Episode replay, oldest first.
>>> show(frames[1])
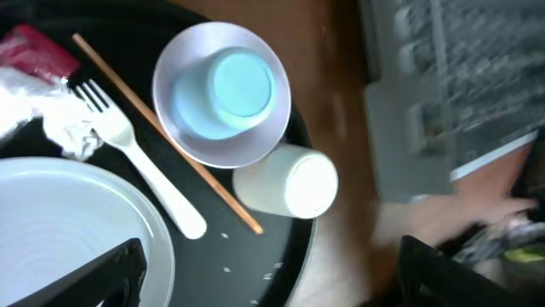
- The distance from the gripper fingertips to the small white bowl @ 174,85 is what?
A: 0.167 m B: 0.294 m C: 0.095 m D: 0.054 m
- A: 0.167 m
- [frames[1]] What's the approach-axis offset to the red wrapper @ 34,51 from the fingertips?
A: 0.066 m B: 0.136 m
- B: 0.136 m
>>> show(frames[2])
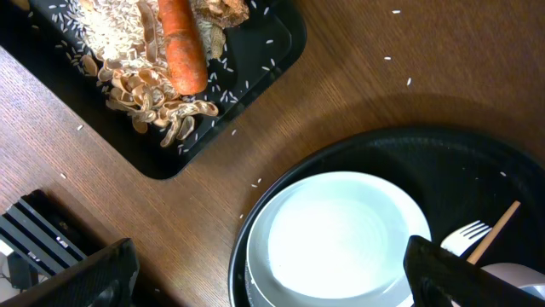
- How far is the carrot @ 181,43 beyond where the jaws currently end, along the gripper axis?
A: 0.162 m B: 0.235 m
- A: 0.162 m
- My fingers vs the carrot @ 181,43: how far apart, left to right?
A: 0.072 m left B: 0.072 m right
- A: 0.072 m left
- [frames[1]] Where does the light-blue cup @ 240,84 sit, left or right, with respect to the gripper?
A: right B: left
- B: left
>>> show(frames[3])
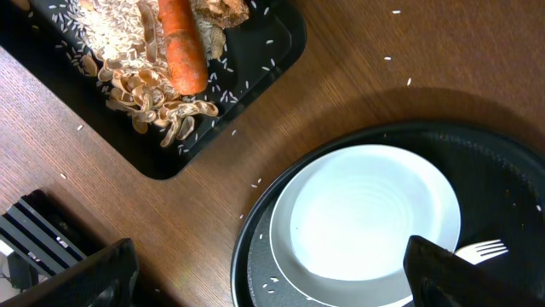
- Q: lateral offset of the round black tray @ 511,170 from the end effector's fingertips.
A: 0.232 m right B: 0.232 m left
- A: 0.232 m right
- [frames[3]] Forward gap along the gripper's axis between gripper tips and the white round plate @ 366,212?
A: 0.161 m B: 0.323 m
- A: 0.161 m
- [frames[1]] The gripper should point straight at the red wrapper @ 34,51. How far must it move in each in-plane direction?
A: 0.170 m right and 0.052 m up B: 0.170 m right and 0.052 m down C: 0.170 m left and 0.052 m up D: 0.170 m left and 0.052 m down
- C: 0.170 m left and 0.052 m up
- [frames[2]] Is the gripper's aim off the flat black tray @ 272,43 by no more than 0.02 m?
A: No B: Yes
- A: No
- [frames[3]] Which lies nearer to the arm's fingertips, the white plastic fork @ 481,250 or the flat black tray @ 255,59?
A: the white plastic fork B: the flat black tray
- B: the flat black tray
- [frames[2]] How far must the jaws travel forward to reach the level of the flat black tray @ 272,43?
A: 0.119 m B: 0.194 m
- B: 0.194 m
